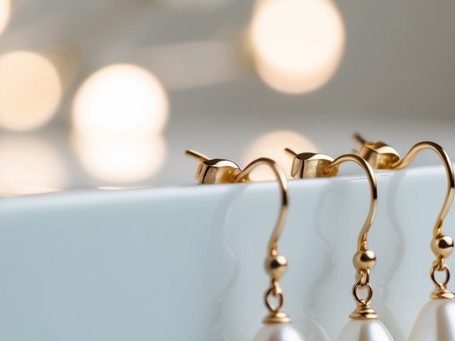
- How wide is the gold earring hook near (363, 250), so I know how far to open the claw? (in cm)
- 1 cm
- Can you estimate how long the gold earring hook near (363, 250) is?
(a) 2 cm
(b) 4 cm
- (a) 2 cm
